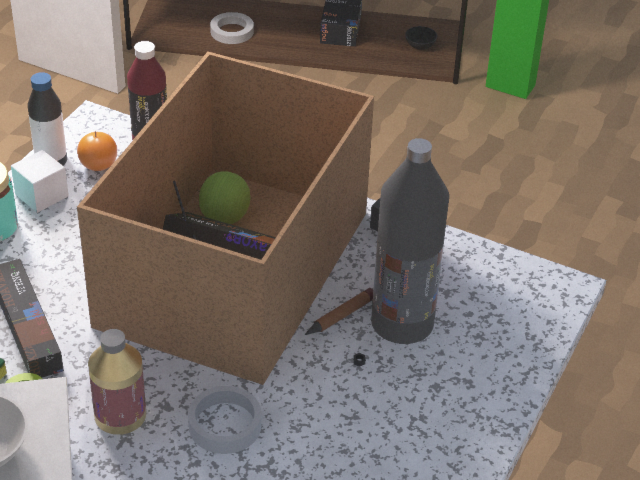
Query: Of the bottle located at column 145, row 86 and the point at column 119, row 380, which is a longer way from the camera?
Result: That's the bottle located at column 145, row 86.
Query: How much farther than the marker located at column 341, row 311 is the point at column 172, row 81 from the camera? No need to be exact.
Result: Looks like 1.6 metres.
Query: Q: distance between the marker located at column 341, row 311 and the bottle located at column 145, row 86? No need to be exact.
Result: I'd say 0.5 metres.
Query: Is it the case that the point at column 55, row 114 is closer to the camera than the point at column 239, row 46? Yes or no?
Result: yes
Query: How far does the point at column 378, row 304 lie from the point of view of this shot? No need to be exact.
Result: Estimated at 1.9 metres.
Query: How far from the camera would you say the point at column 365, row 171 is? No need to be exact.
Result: Approximately 2.0 metres.
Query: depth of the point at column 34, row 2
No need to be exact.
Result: About 3.4 metres.
